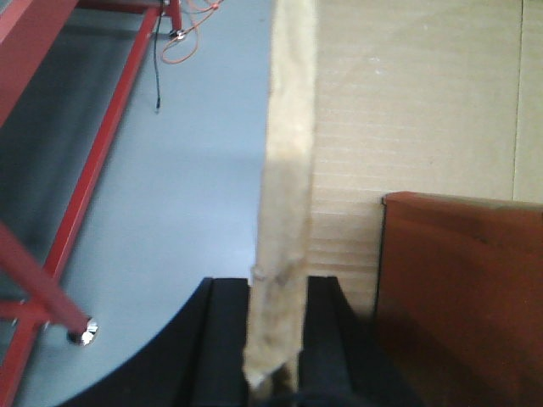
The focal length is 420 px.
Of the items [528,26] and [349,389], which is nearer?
[349,389]

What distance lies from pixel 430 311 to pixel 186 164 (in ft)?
3.64

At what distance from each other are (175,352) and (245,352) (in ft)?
0.04

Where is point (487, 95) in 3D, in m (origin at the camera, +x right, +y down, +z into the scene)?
(0.145, -0.057, 0.271)

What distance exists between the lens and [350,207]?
0.27m

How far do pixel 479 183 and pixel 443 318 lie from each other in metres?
0.09

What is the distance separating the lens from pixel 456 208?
21.6 centimetres

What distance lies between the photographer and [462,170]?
10.51 inches

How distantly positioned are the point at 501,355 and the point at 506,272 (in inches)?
1.46

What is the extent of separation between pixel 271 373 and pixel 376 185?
7.98 inches

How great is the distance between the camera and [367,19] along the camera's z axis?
0.27 m

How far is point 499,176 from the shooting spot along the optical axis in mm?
270

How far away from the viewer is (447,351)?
22.8 centimetres

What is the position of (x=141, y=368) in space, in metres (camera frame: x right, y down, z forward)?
(-0.021, 0.032, 0.073)

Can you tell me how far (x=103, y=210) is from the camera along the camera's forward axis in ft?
4.32

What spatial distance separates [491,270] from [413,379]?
0.11 meters

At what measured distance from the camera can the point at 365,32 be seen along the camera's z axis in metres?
0.27

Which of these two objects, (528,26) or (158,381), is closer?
(158,381)

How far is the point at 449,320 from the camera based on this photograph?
225mm

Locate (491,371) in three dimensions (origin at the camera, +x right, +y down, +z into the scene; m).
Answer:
(0.103, 0.084, 0.188)

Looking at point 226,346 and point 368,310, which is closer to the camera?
point 226,346
